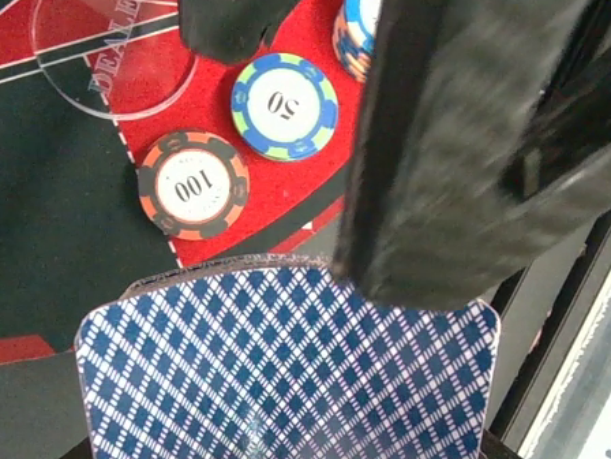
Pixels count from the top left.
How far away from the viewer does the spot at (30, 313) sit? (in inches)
7.8 in
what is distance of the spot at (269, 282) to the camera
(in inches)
2.9 in
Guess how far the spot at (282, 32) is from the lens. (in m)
0.220 m
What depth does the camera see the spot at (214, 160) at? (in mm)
201 mm
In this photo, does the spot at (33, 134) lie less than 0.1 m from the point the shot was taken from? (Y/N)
N
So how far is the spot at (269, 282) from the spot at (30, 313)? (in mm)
161 mm
